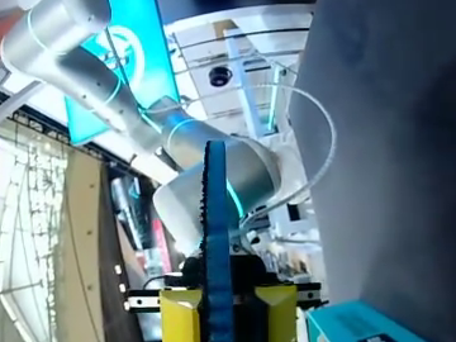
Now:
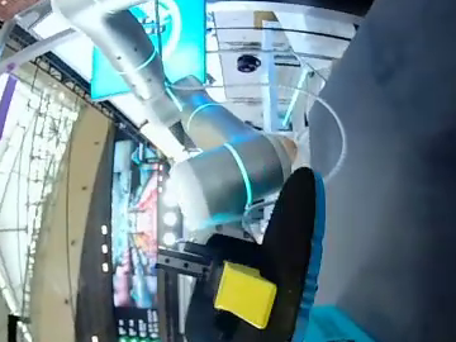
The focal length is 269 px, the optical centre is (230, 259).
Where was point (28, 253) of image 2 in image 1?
[48, 307]
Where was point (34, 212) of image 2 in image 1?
[45, 265]
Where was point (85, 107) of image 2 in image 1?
[72, 152]
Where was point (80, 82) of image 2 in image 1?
[61, 130]
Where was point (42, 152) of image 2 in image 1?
[40, 205]
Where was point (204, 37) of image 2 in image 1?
[169, 59]
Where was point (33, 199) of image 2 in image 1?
[42, 253]
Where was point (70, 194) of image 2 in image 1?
[76, 241]
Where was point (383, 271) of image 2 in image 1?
[400, 255]
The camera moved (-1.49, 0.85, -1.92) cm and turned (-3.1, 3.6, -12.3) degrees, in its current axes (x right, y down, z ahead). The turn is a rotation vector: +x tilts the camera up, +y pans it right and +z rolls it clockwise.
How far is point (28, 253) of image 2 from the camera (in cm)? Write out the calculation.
In image 1: (48, 307)
Lens distortion: too large to triangulate
Depth by eye ≈ 426.2 cm
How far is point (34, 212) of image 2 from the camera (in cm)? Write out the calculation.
In image 1: (45, 265)
Lens distortion: too large to triangulate
Depth by eye ≈ 423.8 cm
